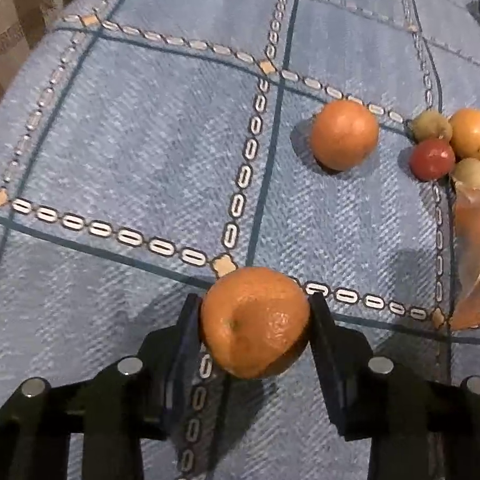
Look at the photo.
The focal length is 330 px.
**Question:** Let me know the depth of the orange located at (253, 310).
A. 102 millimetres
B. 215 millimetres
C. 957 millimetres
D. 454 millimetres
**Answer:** A

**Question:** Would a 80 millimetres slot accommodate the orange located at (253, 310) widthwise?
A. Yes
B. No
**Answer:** A

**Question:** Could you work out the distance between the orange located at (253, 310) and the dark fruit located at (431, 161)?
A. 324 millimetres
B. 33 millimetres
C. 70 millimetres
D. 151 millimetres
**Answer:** D

